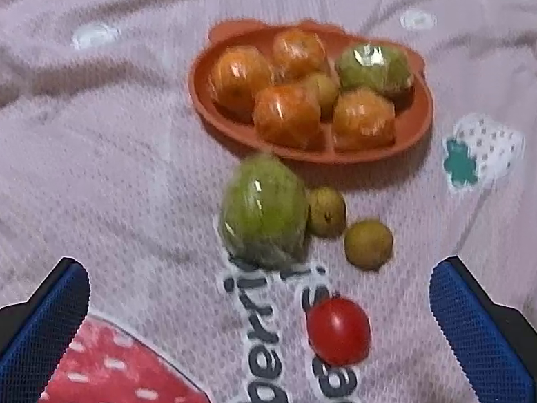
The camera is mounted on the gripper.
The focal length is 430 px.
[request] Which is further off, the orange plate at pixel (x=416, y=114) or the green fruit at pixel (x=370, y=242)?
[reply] Farther: the orange plate
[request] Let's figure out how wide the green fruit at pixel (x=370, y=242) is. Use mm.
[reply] About 26 mm.
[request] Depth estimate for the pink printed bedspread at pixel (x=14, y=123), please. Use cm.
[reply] Close to 24.4 cm.
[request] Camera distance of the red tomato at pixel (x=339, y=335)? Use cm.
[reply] 17.4 cm.
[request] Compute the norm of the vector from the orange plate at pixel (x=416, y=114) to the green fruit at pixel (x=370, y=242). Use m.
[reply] Estimated: 0.098 m.
